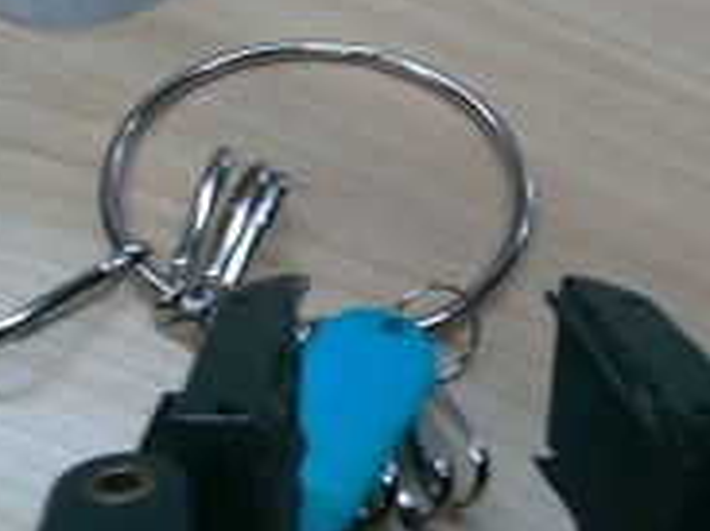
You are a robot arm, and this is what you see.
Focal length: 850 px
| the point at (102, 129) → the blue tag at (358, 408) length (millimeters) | 96 |
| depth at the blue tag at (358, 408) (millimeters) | 127 |
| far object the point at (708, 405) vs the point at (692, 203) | point at (692, 203) |
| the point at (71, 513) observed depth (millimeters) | 64 |
